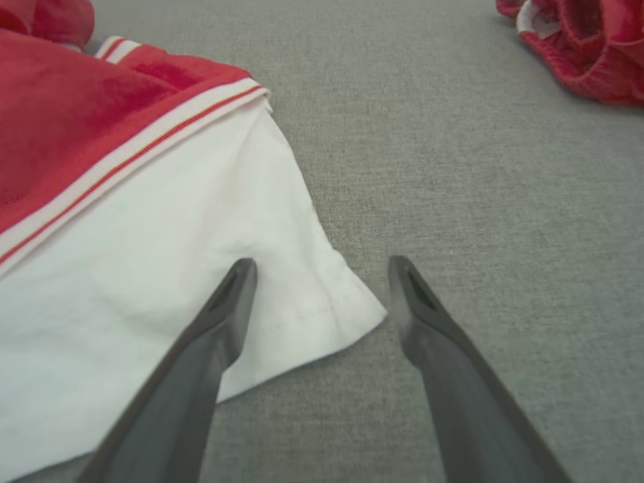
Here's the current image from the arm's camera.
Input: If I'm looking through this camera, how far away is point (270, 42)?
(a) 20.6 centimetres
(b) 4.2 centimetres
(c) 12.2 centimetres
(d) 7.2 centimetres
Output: a
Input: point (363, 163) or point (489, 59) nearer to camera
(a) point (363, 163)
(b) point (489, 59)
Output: a
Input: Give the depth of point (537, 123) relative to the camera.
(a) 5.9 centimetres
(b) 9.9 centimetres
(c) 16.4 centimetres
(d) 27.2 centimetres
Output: c
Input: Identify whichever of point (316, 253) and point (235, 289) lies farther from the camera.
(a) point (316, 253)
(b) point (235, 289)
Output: a
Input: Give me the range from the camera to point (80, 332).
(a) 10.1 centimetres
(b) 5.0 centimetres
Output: a
